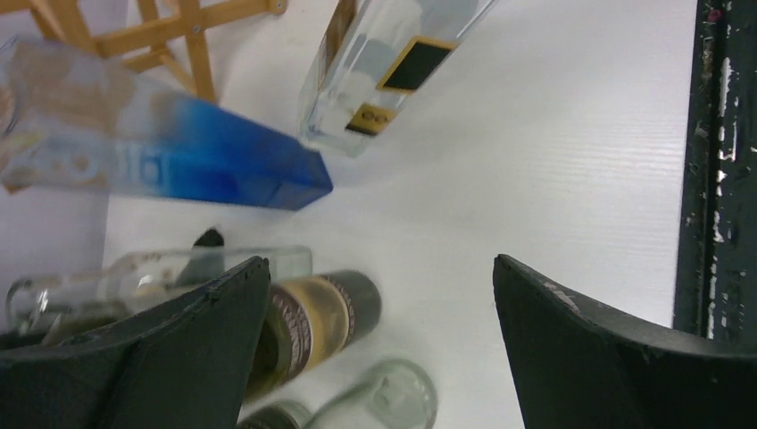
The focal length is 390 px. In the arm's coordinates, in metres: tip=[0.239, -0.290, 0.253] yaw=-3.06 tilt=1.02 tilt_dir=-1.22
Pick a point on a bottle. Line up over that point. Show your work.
Bottle: at (324, 307)
Going straight down, the gripper lands at: (482, 252)
Error right in the image ~ -0.100 m
Error up in the image ~ -0.039 m
Image right, in the arm's axes = (cos(yaw), sin(yaw)) = (cos(-3.06), sin(-3.06)) = (-0.997, -0.082)
Image up, in the arm's axes = (-sin(yaw), cos(yaw)) = (0.082, -0.997)
Move = error right * image right + error up * image up = -0.100 * (-0.997, -0.082) + (-0.039) * (0.082, -0.997) = (0.097, 0.047) m
Target = tip + move = (0.239, -0.290) + (0.097, 0.047) = (0.336, -0.243) m
Length of the move = sqrt(0.097**2 + 0.047**2) = 0.108 m
Already lined up (within 0.02 m)? 0.108 >= 0.02, so no
